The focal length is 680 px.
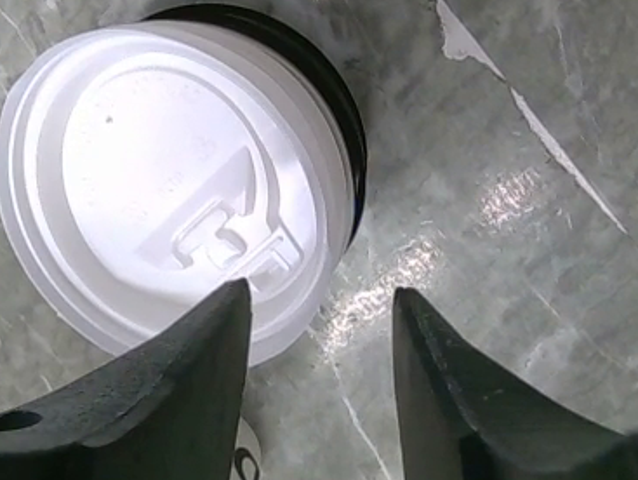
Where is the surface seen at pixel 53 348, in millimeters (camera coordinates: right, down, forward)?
(-105, 43, 275)

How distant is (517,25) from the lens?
0.201 meters

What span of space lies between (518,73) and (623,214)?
60 mm

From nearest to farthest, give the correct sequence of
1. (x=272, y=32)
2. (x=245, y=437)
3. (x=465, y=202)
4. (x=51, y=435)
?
1. (x=51, y=435)
2. (x=272, y=32)
3. (x=465, y=202)
4. (x=245, y=437)

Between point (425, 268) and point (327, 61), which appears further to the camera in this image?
point (425, 268)

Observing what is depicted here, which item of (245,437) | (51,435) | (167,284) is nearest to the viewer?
(51,435)

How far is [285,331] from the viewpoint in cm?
18.1

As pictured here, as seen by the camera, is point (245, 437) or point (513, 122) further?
point (245, 437)

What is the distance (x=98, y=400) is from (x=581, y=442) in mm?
56

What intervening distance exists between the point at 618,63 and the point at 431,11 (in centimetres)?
5.9

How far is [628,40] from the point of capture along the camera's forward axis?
0.199 m

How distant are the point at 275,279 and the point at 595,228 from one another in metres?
0.117

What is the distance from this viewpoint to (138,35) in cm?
15.0

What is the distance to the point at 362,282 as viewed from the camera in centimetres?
24.5

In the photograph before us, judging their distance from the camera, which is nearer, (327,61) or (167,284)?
(167,284)

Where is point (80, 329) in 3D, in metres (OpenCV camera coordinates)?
(-0.066, 0.025, 0.194)

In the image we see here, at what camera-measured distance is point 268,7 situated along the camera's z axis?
0.208m

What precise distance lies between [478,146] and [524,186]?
0.021 m

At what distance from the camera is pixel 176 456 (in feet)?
0.284

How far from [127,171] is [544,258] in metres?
0.142

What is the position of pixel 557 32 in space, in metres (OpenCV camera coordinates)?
(0.072, -0.063, 0.200)

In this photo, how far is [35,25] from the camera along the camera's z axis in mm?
220

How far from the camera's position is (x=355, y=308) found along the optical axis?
250 mm
